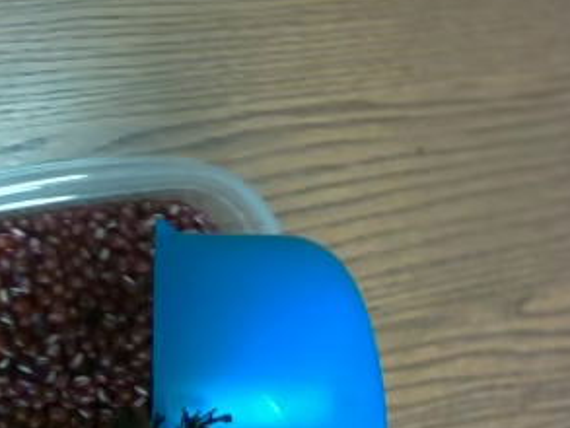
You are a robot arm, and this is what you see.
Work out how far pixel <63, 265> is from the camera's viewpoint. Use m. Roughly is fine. 0.23
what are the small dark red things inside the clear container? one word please beans
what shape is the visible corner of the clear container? rounded
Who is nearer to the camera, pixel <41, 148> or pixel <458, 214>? pixel <41, 148>
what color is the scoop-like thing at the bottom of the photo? it's bright blue.
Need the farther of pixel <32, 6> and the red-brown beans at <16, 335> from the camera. pixel <32, 6>
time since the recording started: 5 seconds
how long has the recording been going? it's been going for 5 seconds.
